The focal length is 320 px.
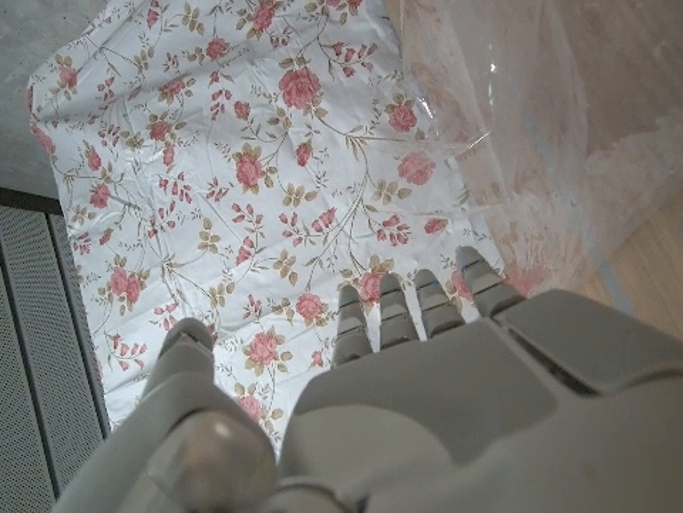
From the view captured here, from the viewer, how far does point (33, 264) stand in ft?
4.216

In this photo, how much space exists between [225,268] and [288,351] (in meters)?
0.208

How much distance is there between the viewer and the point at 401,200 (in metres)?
0.573

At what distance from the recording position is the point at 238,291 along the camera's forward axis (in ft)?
2.114

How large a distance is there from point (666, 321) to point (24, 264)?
5.887ft

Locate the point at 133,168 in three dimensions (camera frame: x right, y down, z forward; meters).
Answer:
(-0.476, -0.183, 0.733)

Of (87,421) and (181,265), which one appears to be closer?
(181,265)

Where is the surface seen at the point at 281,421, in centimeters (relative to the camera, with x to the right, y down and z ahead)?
(-11.1, 27.8, 57.6)

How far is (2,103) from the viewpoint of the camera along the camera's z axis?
3.455ft

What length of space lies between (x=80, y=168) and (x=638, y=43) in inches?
40.50

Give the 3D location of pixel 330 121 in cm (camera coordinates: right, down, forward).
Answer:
(-2.0, -23.6, 61.1)

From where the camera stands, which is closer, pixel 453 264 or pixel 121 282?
pixel 453 264

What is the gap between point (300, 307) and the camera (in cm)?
59.3

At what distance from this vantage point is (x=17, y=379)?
1.083m

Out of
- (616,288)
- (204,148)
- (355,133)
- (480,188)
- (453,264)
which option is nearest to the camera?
(616,288)

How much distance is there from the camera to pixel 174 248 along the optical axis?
2.231 ft

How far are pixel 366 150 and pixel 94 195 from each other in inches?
26.37

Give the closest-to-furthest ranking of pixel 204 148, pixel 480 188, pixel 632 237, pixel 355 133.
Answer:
1. pixel 632 237
2. pixel 480 188
3. pixel 355 133
4. pixel 204 148

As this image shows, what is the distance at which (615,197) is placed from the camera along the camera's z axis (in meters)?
0.182

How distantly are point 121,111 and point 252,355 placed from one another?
614 mm

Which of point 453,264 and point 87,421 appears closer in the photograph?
point 453,264

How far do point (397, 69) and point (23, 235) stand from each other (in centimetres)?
158.4

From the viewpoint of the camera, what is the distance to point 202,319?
66.3 cm
